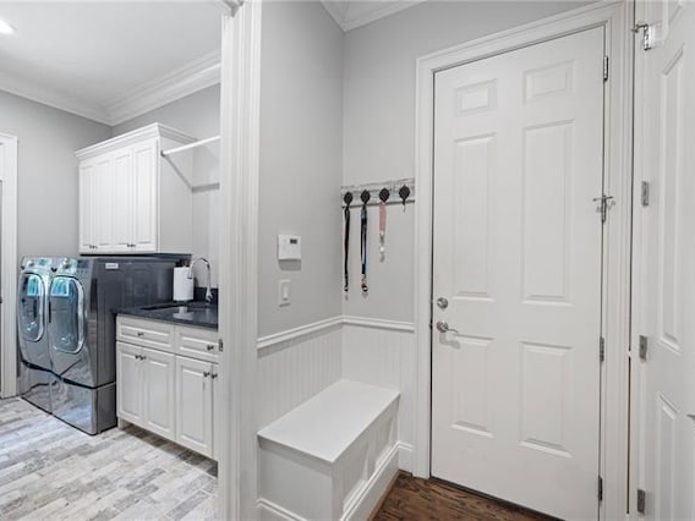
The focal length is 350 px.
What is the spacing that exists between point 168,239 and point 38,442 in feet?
5.31

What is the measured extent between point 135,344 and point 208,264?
32.0 inches

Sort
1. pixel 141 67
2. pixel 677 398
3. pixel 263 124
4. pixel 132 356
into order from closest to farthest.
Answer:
pixel 677 398 < pixel 263 124 < pixel 132 356 < pixel 141 67

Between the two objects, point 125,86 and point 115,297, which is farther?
point 125,86

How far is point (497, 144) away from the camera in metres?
1.78

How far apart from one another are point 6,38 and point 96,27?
2.51 feet

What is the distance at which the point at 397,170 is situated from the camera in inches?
80.0

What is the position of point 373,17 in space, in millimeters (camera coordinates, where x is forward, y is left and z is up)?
(2098, -159, 1458)

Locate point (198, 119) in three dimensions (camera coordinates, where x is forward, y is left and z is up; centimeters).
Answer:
(303, 128, 122)

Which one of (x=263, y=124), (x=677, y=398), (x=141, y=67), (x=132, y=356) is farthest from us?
(x=141, y=67)

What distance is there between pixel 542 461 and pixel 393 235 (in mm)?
1356

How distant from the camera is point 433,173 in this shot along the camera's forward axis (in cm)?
193

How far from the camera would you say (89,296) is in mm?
2438

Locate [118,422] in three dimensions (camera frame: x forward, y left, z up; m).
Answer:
(2.56, 1.67, -1.18)

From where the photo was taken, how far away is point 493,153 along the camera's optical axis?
179 centimetres

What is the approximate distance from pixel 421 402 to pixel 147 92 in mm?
3531

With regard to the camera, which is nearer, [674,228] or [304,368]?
[674,228]

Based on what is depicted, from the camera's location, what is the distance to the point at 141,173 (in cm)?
291

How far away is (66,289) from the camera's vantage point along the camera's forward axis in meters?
2.59

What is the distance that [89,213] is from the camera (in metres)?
3.36

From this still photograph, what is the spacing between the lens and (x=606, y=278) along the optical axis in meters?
1.55

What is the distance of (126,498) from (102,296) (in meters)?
1.31

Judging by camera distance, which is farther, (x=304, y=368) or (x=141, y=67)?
(x=141, y=67)
